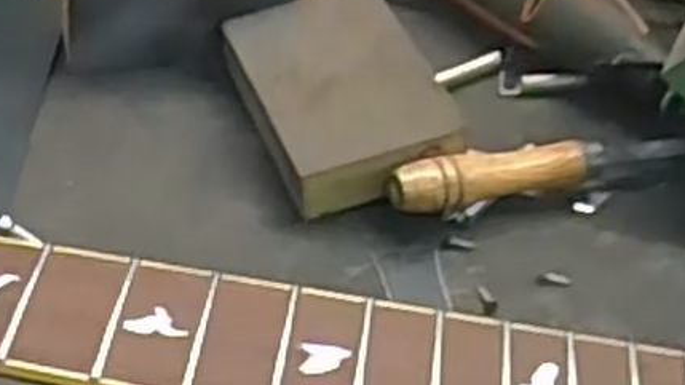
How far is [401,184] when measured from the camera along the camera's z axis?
450 mm

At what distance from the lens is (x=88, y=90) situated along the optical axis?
0.513 metres

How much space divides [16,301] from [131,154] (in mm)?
156

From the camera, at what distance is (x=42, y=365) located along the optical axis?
0.322 m

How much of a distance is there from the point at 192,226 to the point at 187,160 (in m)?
0.039

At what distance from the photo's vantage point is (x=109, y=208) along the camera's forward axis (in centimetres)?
46.0

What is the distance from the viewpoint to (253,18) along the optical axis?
511 mm

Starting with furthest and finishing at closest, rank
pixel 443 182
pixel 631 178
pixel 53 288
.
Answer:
pixel 631 178 > pixel 443 182 > pixel 53 288

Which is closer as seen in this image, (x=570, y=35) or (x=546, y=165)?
(x=546, y=165)

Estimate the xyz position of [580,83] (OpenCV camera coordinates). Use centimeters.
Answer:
(10.4, -4.8, 53.0)

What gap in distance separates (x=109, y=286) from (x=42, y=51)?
207 millimetres

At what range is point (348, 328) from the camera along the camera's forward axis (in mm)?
345

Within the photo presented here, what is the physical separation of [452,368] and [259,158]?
0.182 meters

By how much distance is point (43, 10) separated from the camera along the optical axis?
54.2cm

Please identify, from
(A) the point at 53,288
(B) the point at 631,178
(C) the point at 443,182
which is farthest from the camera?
(B) the point at 631,178

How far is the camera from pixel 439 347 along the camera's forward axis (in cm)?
34.4

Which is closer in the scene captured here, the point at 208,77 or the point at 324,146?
the point at 324,146

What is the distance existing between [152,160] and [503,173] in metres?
0.142

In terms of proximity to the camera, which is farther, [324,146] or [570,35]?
[570,35]

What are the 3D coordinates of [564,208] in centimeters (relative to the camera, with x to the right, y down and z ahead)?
(9.0, 0.7, 49.2)

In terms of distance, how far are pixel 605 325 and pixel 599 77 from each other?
0.404 feet

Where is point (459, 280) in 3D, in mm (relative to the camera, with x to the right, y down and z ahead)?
(44, 33, 453)

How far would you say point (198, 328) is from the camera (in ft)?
1.108
